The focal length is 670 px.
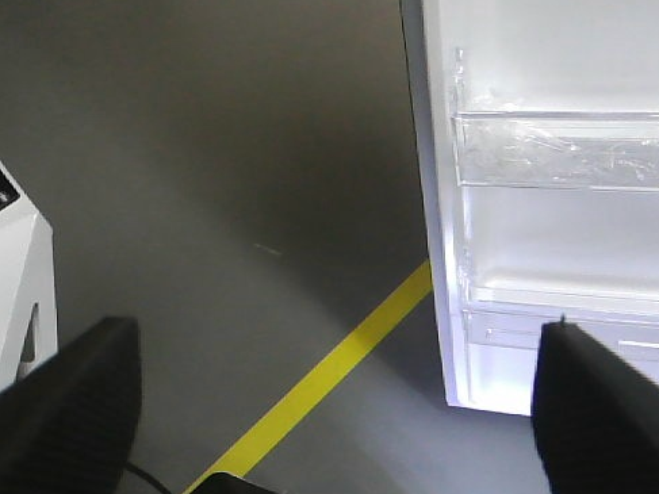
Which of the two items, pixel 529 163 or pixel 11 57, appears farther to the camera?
pixel 11 57

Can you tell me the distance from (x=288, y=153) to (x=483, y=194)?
3.201 feet

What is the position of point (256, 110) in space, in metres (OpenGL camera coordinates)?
(-0.188, 0.352, -1.710)

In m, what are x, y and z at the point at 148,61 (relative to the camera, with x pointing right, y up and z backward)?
(-0.540, 0.553, -1.980)

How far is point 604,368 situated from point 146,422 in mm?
1228

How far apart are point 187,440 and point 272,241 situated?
431 mm

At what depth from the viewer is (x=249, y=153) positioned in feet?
5.291

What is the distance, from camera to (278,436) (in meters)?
1.169

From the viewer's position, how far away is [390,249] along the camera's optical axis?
134.2cm

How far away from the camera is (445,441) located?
110.1 cm

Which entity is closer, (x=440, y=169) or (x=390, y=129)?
(x=440, y=169)

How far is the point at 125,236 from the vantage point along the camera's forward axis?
5.053 feet

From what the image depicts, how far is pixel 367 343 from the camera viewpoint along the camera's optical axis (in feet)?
4.052

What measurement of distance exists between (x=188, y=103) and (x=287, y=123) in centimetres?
32.6

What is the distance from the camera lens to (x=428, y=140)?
605mm

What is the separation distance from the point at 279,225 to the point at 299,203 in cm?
6.9

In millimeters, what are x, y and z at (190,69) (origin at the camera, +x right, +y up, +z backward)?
(-399, 508, -1901)

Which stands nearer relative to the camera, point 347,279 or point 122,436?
point 122,436

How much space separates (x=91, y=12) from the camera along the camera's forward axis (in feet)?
7.419

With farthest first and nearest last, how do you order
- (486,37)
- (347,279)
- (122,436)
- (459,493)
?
1. (347,279)
2. (459,493)
3. (486,37)
4. (122,436)

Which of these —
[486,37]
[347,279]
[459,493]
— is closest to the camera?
[486,37]

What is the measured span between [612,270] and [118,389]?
2.303 feet

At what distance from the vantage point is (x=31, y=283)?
21.89 inches
